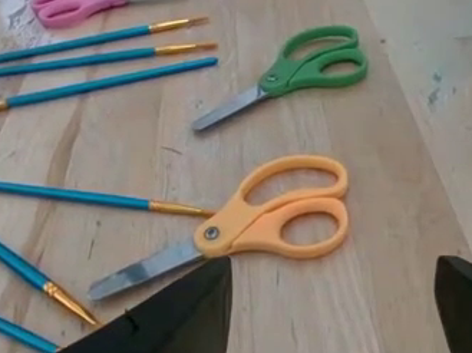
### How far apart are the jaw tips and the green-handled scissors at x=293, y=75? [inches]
Around 7.2 inches.

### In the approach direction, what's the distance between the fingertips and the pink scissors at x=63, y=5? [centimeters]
Around 28.2 centimeters.

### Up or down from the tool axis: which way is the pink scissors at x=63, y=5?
Up.

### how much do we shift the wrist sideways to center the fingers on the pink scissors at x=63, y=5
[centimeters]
18.2 centimeters left.

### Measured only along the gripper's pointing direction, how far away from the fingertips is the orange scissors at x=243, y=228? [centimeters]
Around 8.6 centimeters.

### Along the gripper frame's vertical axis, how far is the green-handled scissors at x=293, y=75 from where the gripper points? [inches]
1.0 inches up.

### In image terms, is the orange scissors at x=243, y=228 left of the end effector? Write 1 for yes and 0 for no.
1

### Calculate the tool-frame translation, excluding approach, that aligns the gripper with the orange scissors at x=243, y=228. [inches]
1.2 inches left, 1.1 inches down.

